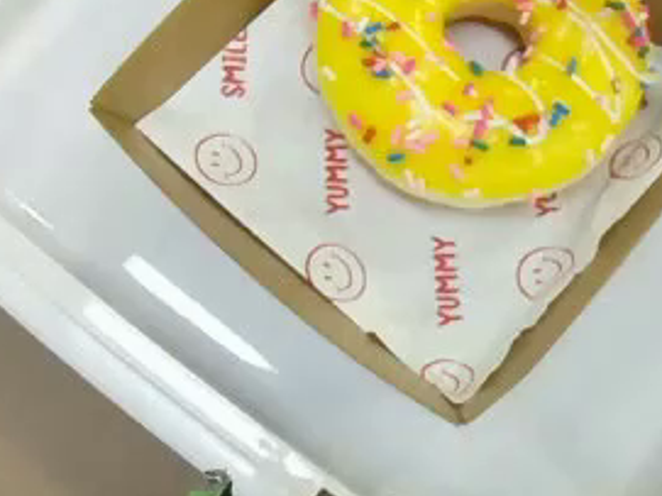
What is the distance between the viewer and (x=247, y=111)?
25.4 centimetres

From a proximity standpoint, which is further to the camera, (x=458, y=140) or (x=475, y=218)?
(x=475, y=218)

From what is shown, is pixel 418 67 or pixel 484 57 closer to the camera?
pixel 418 67

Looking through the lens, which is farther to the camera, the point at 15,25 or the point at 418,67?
the point at 15,25

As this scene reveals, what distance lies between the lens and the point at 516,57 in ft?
0.768

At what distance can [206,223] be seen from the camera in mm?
240

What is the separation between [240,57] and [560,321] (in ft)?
0.392

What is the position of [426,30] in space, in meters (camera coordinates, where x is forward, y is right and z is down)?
(0.226, 0.024, -0.057)

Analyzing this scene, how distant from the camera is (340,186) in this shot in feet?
0.822

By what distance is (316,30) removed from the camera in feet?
0.774

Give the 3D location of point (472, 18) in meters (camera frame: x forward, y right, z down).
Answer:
(0.251, 0.040, -0.067)

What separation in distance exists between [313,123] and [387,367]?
0.073 metres

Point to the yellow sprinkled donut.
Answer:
(484, 47)

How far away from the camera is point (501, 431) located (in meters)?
0.238

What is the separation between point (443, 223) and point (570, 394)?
2.38 inches

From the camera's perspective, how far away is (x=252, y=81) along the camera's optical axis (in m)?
0.255

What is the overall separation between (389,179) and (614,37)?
0.237ft

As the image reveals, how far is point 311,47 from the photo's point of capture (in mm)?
257
